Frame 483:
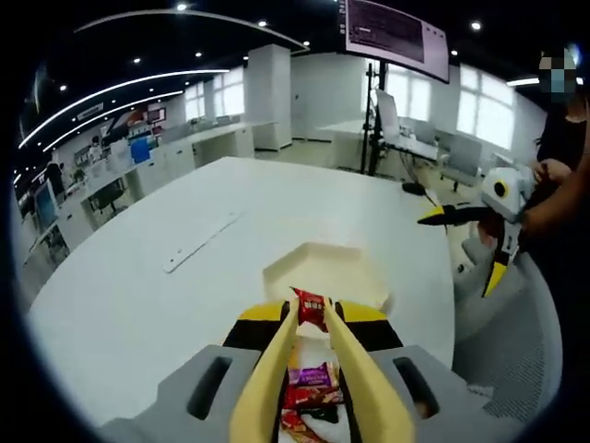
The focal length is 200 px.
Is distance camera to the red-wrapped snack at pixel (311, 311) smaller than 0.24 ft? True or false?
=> False
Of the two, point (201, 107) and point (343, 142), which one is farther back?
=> Point (201, 107)
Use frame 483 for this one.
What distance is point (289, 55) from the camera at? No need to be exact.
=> 11 ft
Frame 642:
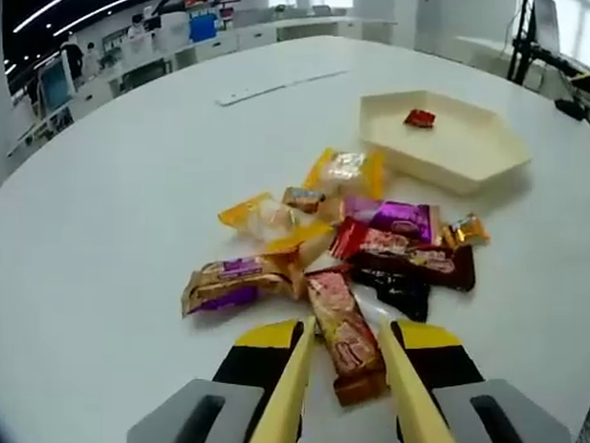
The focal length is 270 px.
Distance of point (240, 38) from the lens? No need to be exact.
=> 6 ft
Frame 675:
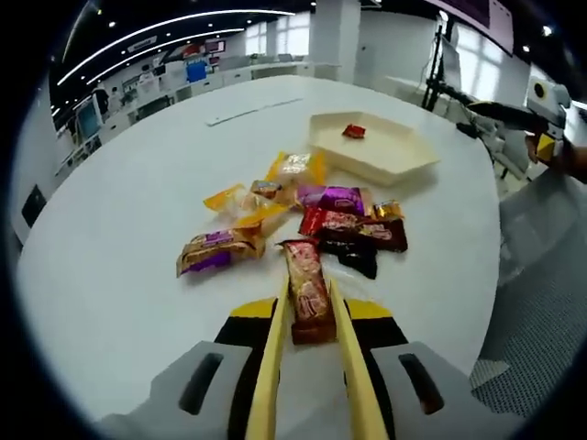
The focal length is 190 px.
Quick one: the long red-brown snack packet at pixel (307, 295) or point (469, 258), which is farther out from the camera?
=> Point (469, 258)
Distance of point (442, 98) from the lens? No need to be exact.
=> 4 ft
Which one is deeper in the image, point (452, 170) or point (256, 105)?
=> Point (256, 105)
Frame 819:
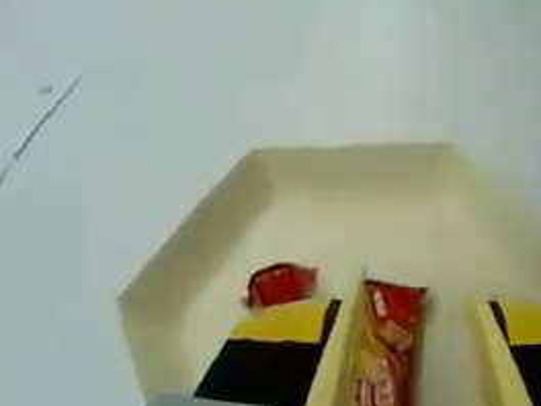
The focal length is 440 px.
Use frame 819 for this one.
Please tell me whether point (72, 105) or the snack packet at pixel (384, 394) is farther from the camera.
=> Point (72, 105)
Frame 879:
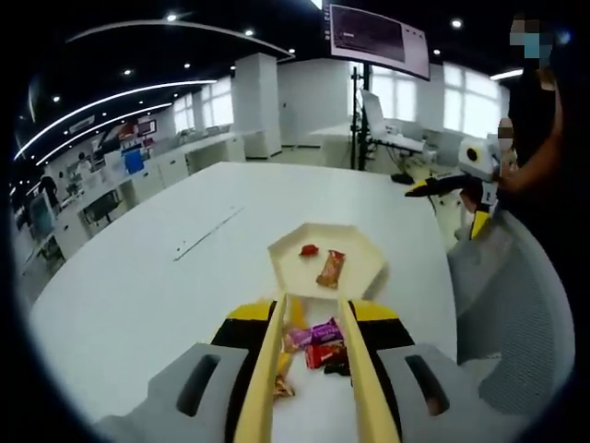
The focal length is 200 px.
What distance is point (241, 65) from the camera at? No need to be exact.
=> 11 ft
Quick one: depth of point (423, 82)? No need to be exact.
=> 10 ft
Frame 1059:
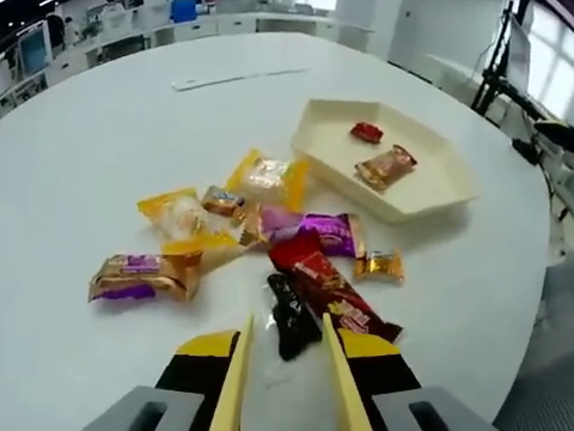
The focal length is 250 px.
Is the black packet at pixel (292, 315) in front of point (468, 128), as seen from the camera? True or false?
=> True
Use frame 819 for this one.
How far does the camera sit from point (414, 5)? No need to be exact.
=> 1 ft
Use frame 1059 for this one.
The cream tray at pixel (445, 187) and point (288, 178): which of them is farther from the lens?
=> The cream tray at pixel (445, 187)
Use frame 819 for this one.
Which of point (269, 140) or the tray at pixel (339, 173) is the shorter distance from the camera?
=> The tray at pixel (339, 173)
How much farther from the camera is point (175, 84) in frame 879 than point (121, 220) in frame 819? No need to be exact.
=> 10 ft
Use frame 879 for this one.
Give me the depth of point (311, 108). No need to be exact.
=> 14 ft
